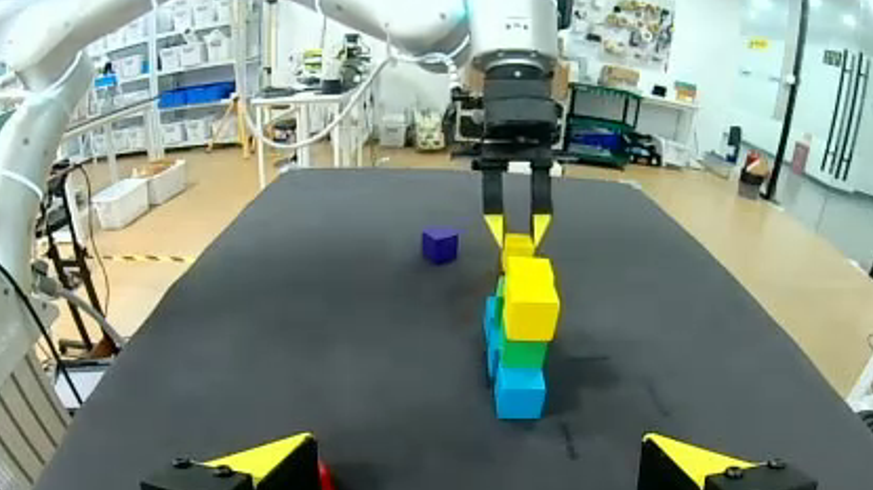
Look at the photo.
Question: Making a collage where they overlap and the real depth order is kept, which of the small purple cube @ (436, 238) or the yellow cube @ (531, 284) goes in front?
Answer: the yellow cube

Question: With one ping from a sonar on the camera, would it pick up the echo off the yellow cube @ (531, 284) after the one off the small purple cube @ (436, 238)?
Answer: no

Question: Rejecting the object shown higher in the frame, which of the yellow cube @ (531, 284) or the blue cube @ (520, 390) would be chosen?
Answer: the blue cube

